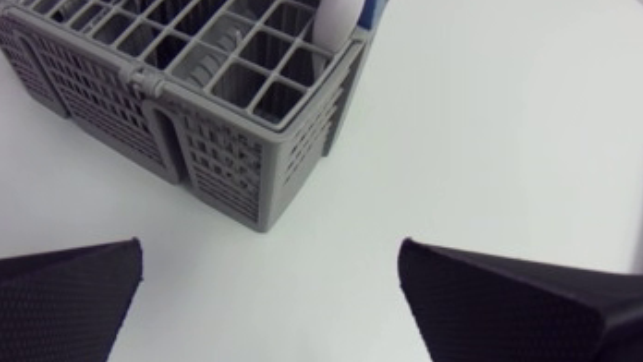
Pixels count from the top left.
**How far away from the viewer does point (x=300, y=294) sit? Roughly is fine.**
0.23 m

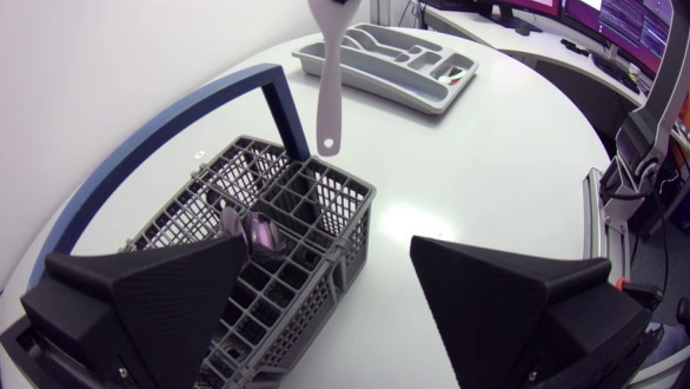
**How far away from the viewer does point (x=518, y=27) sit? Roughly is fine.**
0.86 m

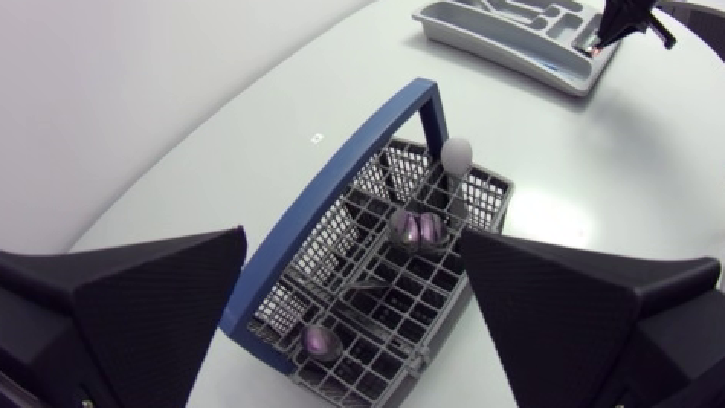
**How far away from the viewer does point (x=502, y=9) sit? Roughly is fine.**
0.62 m

